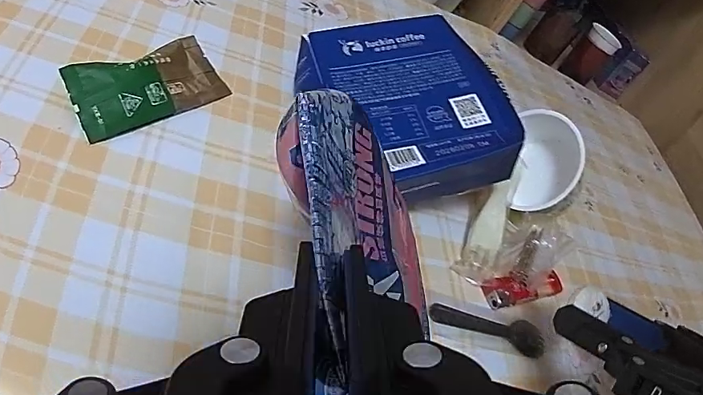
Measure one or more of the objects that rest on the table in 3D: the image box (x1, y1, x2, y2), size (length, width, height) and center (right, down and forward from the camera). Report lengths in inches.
- green and brown packet: [60, 36, 231, 143], [4.2, 2.1, 0.7], [-5.1, -2.7, 11.5] in

